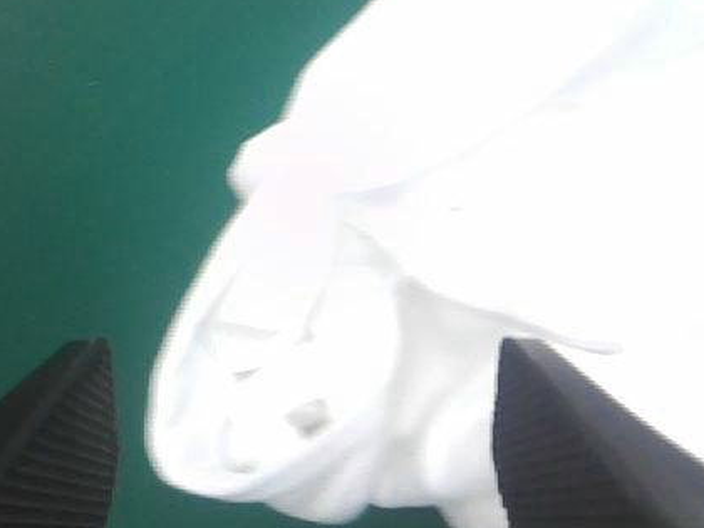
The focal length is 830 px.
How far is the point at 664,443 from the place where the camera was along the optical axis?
0.094m

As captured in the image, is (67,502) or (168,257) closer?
(67,502)

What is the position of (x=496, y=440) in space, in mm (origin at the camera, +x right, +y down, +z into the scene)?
(20, 25, 123)

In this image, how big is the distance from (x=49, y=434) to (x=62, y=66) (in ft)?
1.293

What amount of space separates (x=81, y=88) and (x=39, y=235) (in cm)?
8.2

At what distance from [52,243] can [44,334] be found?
4.6 cm

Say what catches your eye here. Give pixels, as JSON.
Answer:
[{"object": "T-shirt", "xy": [560, 153]}]

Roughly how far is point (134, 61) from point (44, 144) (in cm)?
7.3

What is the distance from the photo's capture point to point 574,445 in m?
0.096

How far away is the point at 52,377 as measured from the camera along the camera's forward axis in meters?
0.104

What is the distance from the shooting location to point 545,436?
0.104 m

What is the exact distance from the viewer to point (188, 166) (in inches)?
14.21

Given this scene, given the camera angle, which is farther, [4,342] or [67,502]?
[4,342]

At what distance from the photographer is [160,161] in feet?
1.223

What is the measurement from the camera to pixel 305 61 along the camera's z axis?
1.105 ft

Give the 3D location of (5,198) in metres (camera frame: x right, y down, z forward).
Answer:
(-0.188, -0.035, 0.439)

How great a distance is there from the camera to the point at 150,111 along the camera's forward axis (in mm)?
388

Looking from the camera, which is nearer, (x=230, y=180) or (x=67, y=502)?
(x=67, y=502)
